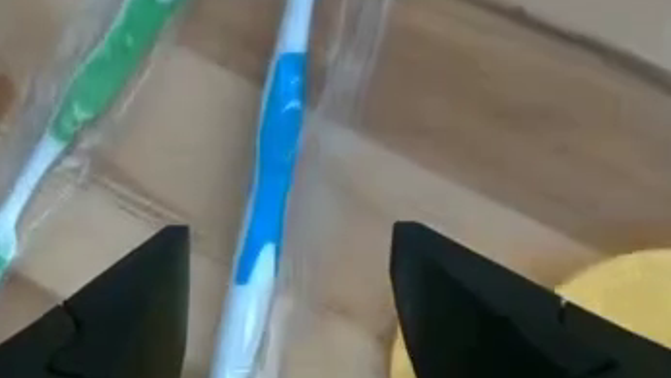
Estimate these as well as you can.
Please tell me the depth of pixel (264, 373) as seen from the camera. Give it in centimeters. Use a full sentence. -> The camera is separated from pixel (264, 373) by 19.1cm.
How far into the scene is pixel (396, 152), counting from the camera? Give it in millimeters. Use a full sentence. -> In this image, the depth of pixel (396, 152) is roughly 161mm.
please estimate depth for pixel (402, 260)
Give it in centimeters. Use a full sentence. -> The distance from the camera to pixel (402, 260) is 10.2cm.
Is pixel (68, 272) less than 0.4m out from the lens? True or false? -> true
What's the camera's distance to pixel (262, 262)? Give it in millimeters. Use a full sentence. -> Relative to the camera, pixel (262, 262) sits at a depth of 170mm.
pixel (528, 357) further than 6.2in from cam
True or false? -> false
